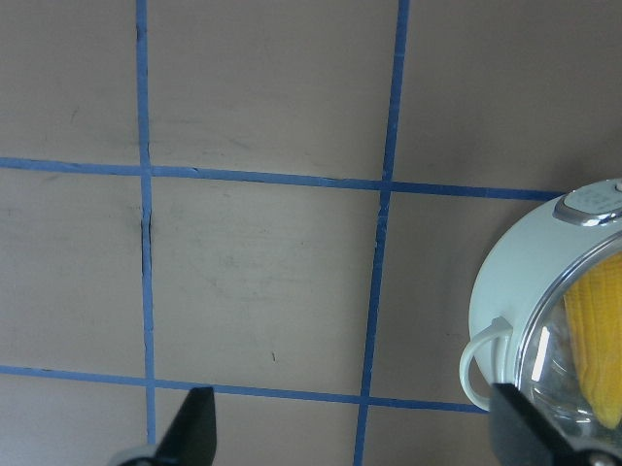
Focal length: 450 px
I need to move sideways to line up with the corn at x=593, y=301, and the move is 9 inches right.
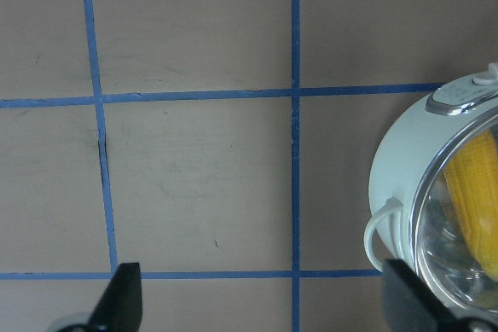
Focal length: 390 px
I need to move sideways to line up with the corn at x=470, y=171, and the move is 9 inches right.
